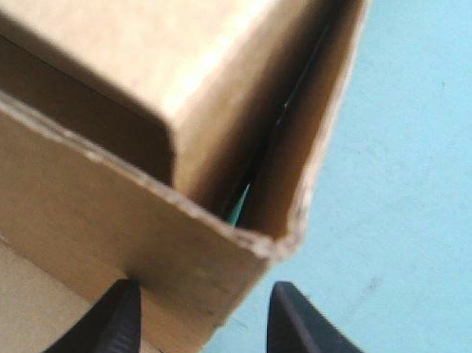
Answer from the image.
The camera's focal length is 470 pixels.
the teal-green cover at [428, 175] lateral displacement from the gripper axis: right 14 centimetres
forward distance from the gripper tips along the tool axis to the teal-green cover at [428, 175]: 17 centimetres
